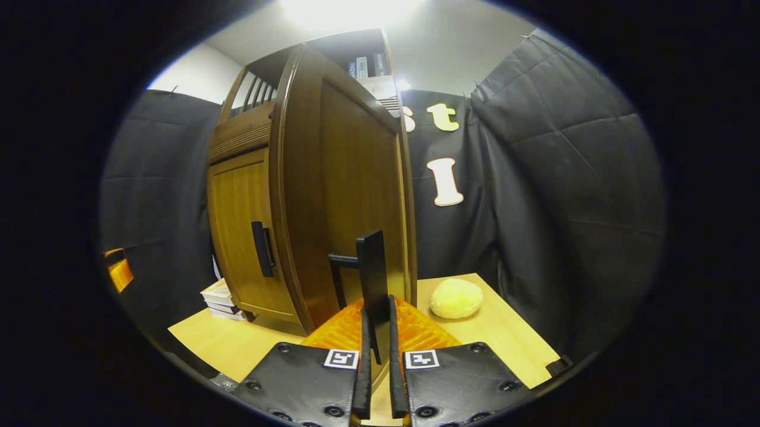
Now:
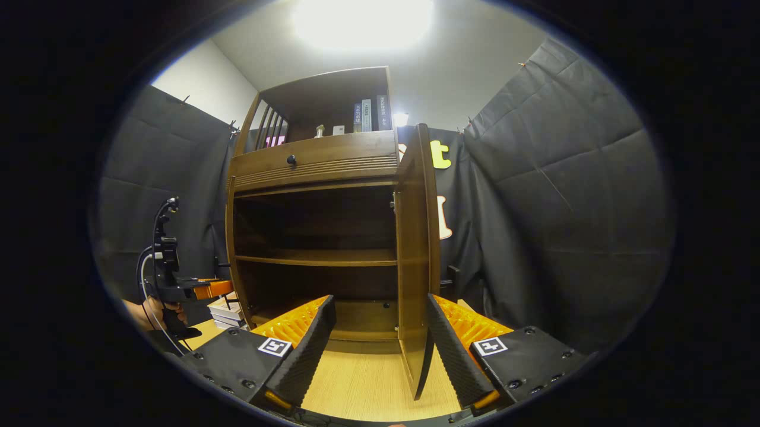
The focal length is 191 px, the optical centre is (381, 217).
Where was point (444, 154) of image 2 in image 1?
[451, 117]
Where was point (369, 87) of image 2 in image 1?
[363, 45]
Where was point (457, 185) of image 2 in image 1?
[467, 148]
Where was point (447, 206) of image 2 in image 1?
[457, 169]
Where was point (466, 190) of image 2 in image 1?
[477, 153]
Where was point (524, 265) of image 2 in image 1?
[543, 236]
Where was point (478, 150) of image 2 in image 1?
[488, 113]
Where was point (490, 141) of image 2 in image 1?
[500, 104]
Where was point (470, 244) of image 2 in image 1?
[483, 211]
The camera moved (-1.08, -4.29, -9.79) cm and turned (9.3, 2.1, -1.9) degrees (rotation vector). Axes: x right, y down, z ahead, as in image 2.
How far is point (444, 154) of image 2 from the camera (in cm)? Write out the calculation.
In image 1: (451, 117)
Lens distortion: too large to triangulate
Estimated depth ≈ 135.2 cm
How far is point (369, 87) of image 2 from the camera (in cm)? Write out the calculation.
In image 1: (363, 45)
Lens distortion: too large to triangulate
Estimated depth ≈ 64.8 cm
